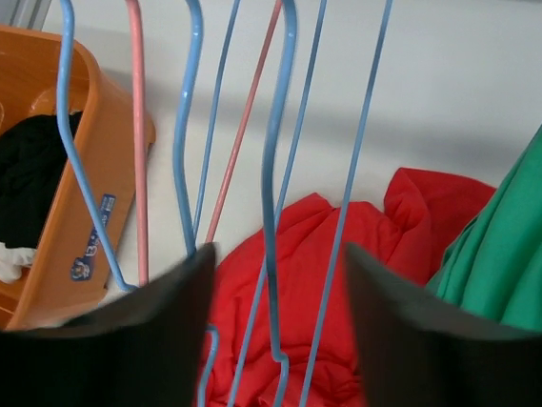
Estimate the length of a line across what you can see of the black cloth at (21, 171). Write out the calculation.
Physical size ≈ 17.1 cm
Endpoints: (21, 121), (21, 247)
Apparent size = 247 - 121 = 126 px
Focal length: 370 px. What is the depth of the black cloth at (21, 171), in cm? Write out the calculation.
Distance from the camera = focal length × physical size / apparent size = 370 × 17.1 / 126 = 50.2 cm
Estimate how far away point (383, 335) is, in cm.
9.3
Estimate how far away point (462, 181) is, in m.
0.463
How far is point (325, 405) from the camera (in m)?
0.407
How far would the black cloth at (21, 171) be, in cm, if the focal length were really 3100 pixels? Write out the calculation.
Distance from the camera = focal length × physical size / apparent size = 3100 × 17.1 / 126 = 420.7 cm
